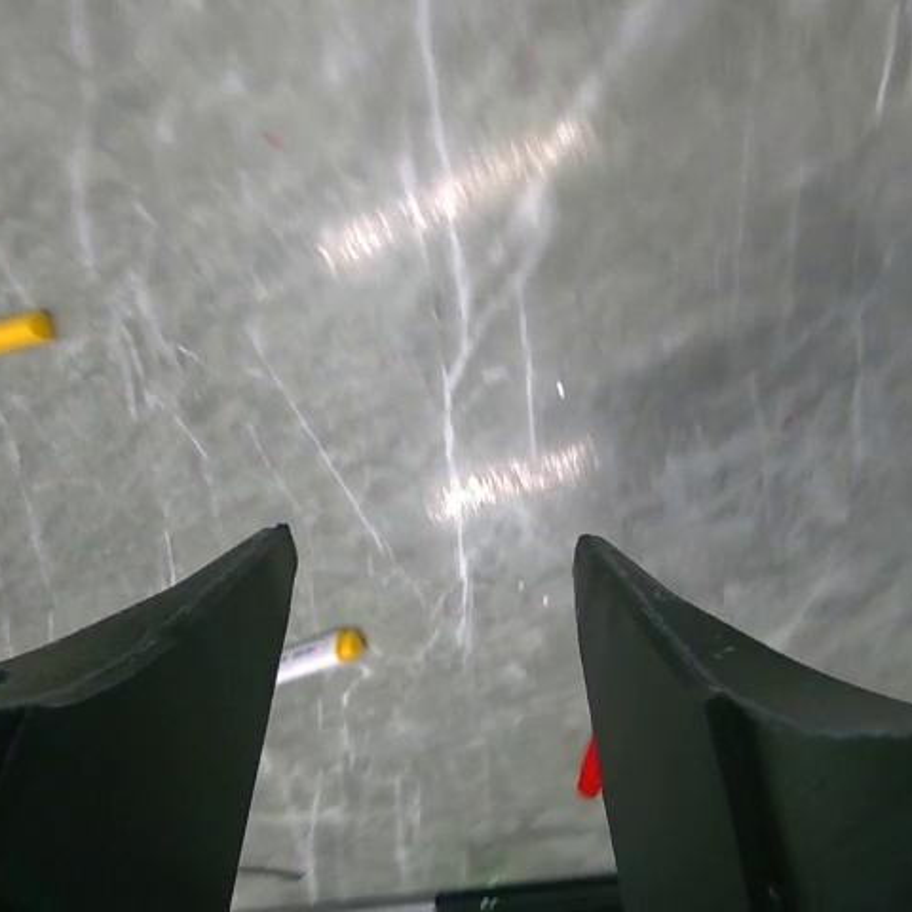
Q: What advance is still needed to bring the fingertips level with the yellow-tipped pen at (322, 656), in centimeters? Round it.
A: 5 cm
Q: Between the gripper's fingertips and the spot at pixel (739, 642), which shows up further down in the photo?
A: The spot at pixel (739, 642)
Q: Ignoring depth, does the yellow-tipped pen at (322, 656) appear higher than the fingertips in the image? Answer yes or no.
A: No
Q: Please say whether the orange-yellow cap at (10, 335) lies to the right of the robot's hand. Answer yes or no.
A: No
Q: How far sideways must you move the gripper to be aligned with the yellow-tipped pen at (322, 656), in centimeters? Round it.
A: Left 5 cm
